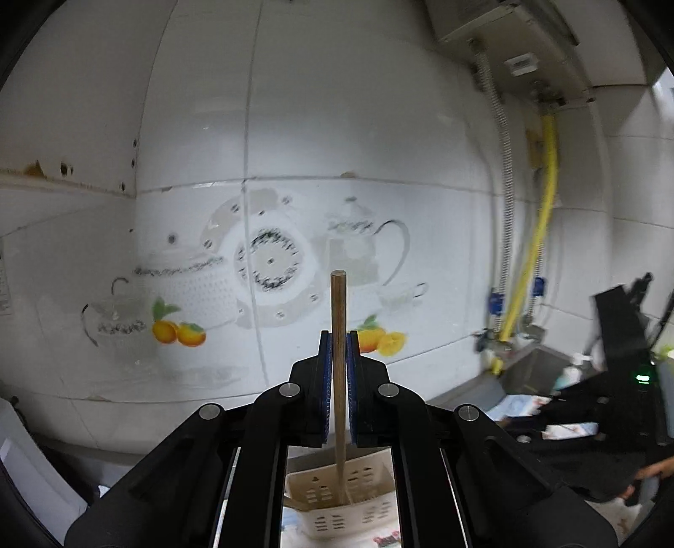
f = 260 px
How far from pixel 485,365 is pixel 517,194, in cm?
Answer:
35.8 centimetres
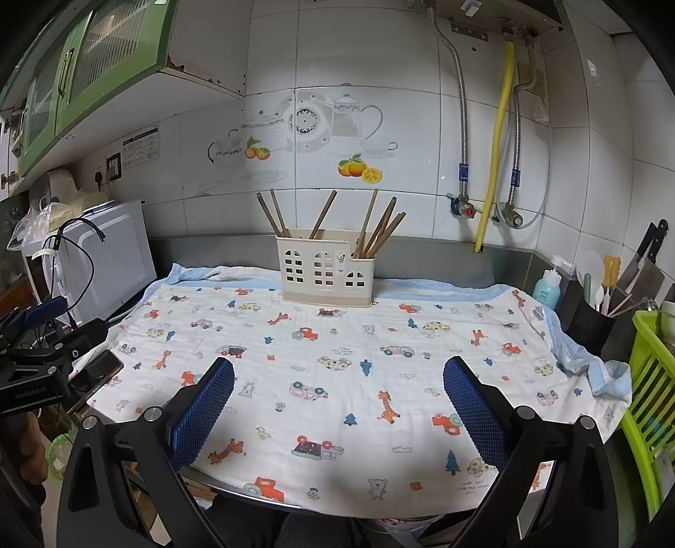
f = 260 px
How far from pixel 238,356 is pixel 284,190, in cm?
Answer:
39.2 centimetres
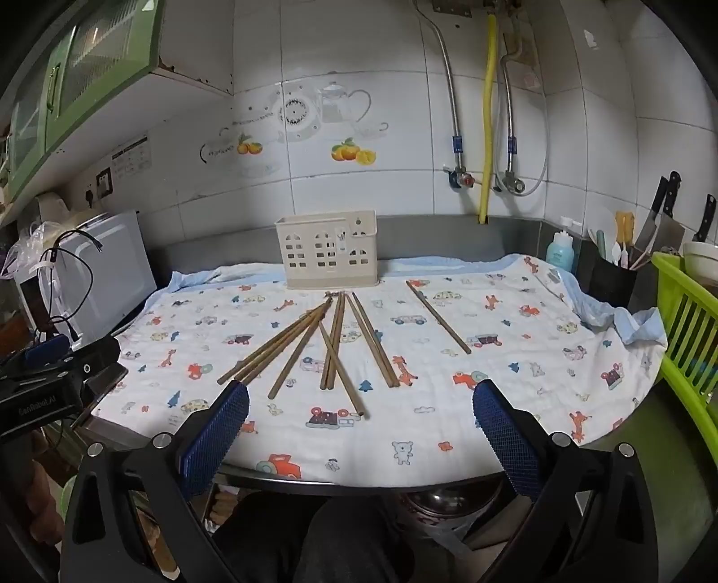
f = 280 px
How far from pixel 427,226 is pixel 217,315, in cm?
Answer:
49.9 centimetres
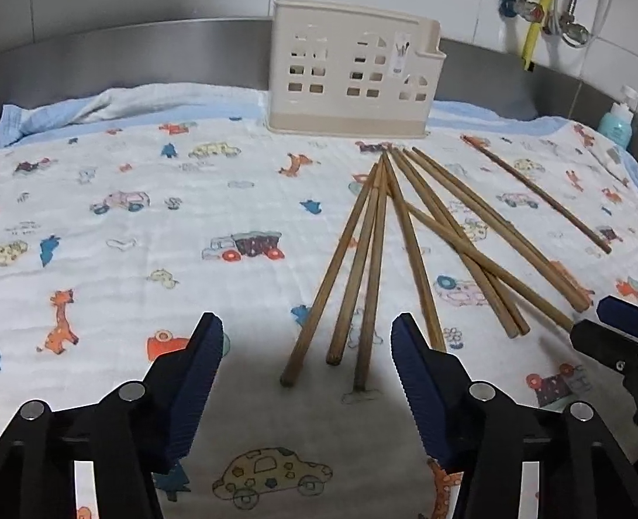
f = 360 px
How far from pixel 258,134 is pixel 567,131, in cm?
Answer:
54.1 centimetres
